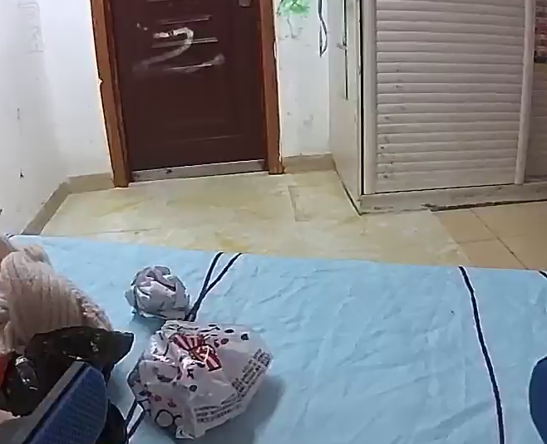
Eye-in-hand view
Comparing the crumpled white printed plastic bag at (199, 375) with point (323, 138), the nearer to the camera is the crumpled white printed plastic bag at (199, 375).
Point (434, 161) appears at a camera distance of 2.1 meters.
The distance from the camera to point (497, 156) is 2.1 meters.
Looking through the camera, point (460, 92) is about 2.0 meters away.
